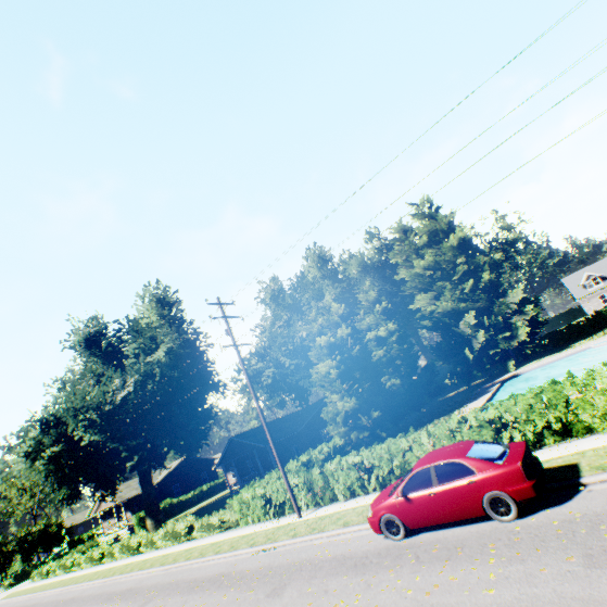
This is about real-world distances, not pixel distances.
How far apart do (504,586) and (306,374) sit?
149ft

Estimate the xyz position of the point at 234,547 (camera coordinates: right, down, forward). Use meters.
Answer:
(-3.24, 11.40, 15.75)

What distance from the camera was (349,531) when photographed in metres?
11.7

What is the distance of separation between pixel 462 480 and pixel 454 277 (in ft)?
125

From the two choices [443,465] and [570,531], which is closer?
[570,531]

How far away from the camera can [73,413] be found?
85.7 feet

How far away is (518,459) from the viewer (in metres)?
8.12

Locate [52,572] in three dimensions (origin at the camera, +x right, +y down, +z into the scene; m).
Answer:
(-26.94, 28.98, 35.96)

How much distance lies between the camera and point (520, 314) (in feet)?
131

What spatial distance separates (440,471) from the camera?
9.02 meters

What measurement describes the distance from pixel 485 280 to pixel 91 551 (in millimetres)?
49565

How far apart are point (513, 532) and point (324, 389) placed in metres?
21.5

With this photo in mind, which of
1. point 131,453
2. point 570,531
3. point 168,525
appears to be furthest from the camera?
point 131,453

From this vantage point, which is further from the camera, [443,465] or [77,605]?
[77,605]

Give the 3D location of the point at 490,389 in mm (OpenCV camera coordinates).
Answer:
(17271, 8039, 32205)

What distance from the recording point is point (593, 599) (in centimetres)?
490

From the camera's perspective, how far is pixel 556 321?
7888cm

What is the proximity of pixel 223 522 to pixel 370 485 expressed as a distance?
11.6 m

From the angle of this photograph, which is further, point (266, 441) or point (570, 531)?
point (266, 441)

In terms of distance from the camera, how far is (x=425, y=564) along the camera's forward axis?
7694 millimetres

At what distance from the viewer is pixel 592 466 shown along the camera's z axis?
8652 mm

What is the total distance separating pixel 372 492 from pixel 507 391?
25.8 m

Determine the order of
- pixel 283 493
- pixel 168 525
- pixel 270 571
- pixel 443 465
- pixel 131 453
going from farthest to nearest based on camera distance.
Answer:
pixel 131 453 > pixel 168 525 > pixel 283 493 > pixel 270 571 > pixel 443 465
